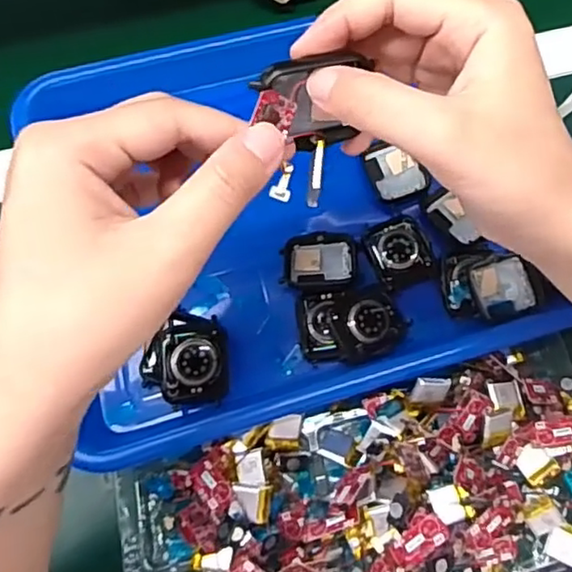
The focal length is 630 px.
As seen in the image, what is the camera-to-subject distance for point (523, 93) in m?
0.201

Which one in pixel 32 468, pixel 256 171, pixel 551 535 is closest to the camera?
pixel 256 171

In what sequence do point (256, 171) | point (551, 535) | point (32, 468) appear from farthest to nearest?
point (551, 535), point (32, 468), point (256, 171)

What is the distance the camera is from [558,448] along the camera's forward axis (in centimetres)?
34.0

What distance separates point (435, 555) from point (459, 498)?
29mm

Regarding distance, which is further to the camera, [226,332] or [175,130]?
[226,332]

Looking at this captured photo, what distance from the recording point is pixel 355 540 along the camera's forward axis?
338 millimetres

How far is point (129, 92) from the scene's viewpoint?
452 mm

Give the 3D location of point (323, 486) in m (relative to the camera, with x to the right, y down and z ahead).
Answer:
(0.023, 0.110, 0.362)

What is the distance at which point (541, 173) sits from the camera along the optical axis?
8.05 inches

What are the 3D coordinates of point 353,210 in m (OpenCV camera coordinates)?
(0.042, -0.046, 0.379)

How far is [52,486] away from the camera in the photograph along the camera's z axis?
24.4 centimetres

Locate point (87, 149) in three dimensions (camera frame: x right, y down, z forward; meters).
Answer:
(-0.058, -0.041, 0.194)

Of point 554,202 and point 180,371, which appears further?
point 180,371

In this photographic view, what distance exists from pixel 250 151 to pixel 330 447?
8.40 inches

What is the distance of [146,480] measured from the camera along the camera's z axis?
36.4 cm

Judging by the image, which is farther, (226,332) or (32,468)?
(226,332)

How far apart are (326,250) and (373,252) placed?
28 millimetres

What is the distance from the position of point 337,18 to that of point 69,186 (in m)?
0.105

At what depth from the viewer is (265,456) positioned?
0.357 metres

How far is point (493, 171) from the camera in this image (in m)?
0.202

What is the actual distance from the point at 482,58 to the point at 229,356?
22.5 cm

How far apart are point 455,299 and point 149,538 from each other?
21.1 cm
